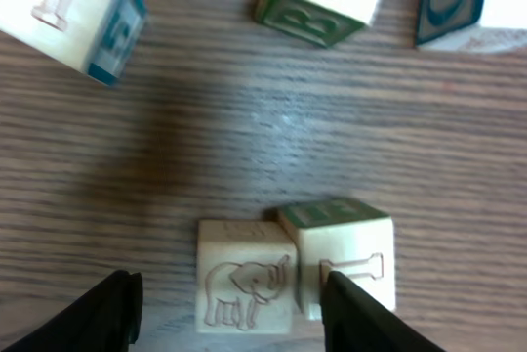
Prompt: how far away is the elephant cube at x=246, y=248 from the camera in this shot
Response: 97 mm

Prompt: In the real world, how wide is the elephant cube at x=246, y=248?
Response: 30 mm

